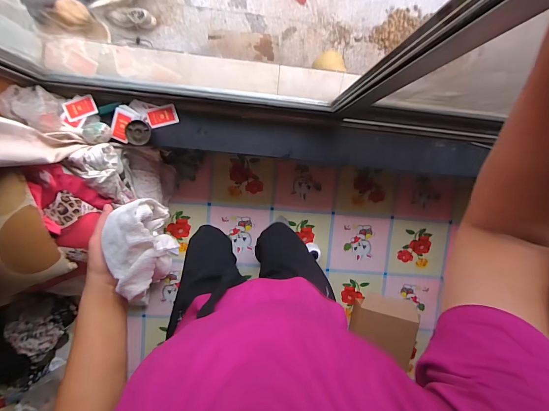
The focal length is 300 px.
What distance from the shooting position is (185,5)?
1696 mm

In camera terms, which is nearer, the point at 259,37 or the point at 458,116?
the point at 458,116

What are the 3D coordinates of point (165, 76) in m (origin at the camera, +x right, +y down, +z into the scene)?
(-0.341, -0.403, 0.931)

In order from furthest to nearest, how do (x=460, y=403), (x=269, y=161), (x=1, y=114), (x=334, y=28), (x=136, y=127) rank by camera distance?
(x=334, y=28) > (x=269, y=161) > (x=136, y=127) > (x=1, y=114) > (x=460, y=403)

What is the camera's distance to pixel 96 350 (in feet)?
1.240

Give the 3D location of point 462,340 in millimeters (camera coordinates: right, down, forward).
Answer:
(153, 110, 243)

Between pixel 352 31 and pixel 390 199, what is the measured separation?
1.230 m

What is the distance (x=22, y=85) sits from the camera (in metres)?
0.783

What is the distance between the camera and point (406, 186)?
135.6cm

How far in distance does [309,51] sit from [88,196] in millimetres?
1562

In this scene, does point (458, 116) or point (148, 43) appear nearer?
point (458, 116)

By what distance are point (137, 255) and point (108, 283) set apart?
0.070 metres

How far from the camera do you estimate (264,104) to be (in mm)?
940

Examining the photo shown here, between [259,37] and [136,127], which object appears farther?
[259,37]

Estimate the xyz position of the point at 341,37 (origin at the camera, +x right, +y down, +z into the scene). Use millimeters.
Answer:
(422, -1060, 1878)

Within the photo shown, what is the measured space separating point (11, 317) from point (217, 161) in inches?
34.64

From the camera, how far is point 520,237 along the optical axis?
0.301 metres

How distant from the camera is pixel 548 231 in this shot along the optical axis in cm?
29.4

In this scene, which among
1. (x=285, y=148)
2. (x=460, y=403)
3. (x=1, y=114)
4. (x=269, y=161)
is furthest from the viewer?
(x=269, y=161)

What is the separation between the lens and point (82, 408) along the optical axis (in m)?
0.350

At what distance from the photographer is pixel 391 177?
4.397 feet

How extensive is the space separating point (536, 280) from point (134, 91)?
1.025 meters

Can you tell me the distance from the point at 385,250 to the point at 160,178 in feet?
3.299
